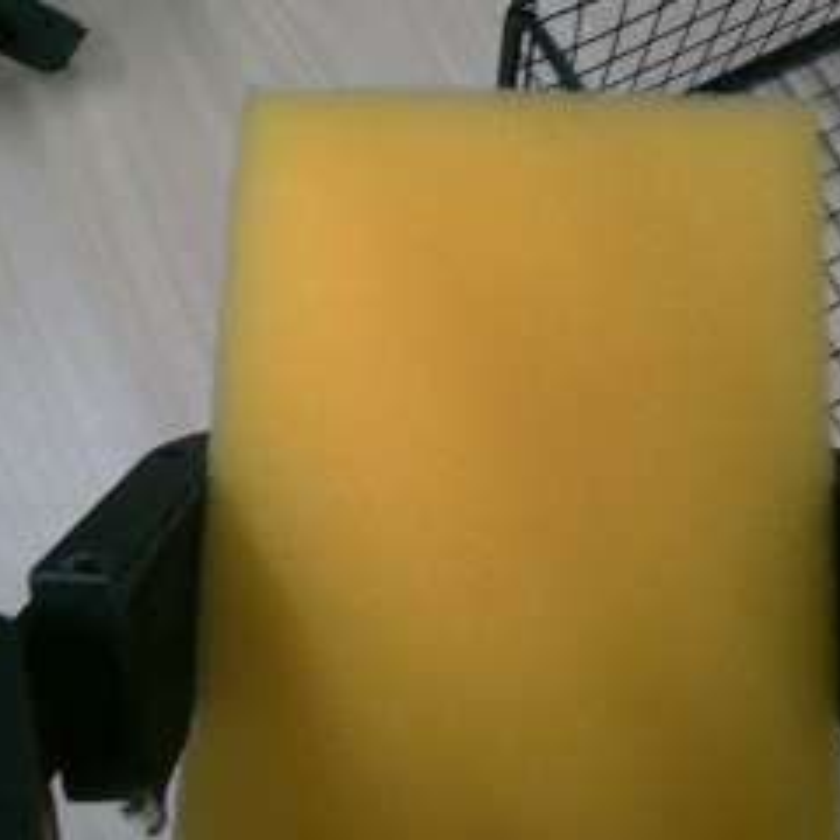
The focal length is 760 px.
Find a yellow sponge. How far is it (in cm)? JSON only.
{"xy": [523, 456], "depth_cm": 8.1}
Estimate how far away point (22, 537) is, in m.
0.218
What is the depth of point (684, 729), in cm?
7.8
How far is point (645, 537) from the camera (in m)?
0.080
